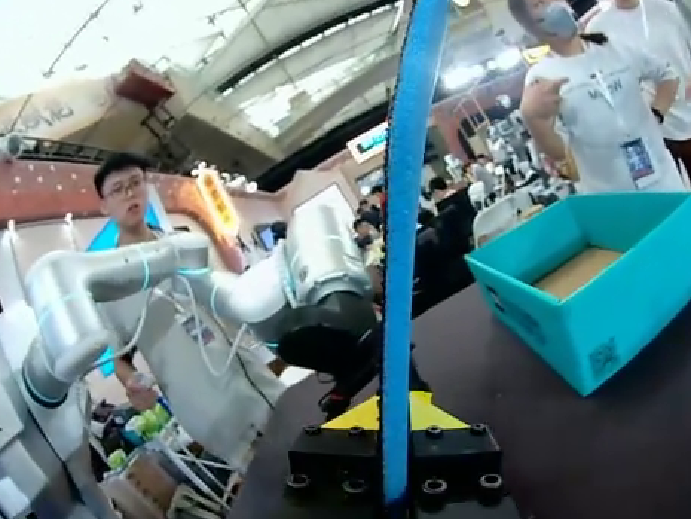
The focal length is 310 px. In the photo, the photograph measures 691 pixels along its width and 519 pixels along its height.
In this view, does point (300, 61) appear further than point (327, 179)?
No

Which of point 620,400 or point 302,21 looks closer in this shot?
point 620,400

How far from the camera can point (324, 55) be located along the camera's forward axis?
19.152 feet

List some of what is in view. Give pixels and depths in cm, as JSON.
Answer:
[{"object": "insole", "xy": [406, 213], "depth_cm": 6.4}]

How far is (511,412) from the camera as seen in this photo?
0.331m

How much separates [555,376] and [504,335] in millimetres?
179

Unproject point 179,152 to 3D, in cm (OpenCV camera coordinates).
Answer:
(-356.9, -225.5, 566.6)

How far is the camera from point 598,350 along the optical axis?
252 millimetres

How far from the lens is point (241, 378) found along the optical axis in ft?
2.869

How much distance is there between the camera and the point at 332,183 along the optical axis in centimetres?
736.0

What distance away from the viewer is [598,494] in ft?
0.487

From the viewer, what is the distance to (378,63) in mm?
6197

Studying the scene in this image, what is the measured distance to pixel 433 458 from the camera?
6.4 cm

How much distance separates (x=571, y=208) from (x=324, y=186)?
7.100 meters

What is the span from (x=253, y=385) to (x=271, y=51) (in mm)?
6426

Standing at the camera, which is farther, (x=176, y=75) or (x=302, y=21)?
(x=302, y=21)

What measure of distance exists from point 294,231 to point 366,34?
720.4cm

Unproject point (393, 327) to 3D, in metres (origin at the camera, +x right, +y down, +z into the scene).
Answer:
(0.011, 0.015, 0.069)
